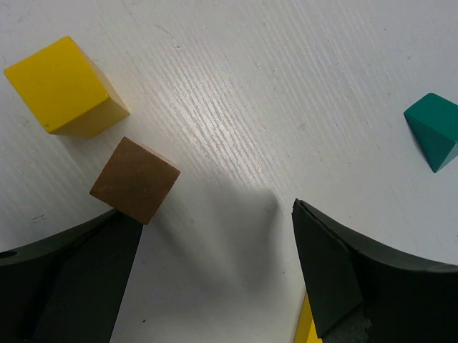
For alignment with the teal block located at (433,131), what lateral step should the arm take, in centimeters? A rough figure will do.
right 13cm
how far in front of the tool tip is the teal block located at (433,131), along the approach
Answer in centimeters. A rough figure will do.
5cm
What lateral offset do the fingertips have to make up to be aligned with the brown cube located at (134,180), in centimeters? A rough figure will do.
left 3cm
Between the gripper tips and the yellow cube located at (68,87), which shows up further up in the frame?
the yellow cube located at (68,87)
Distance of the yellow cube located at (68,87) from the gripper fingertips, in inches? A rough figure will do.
3in
